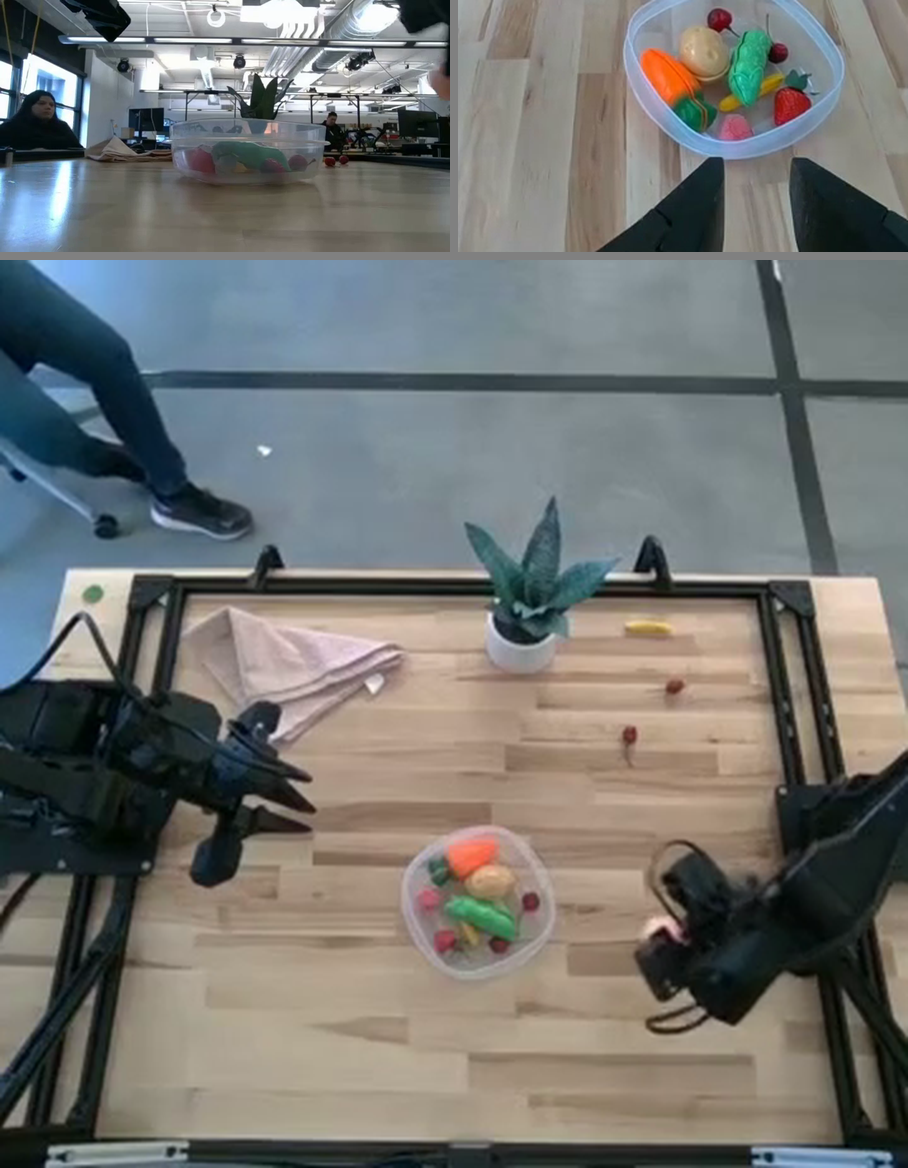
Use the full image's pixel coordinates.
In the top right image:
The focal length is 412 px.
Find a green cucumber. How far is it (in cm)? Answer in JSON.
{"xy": [749, 64], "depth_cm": 35.0}
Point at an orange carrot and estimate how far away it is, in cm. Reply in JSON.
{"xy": [664, 76], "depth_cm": 33.5}
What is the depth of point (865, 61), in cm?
43.2
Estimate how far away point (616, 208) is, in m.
0.316
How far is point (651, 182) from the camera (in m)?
0.331
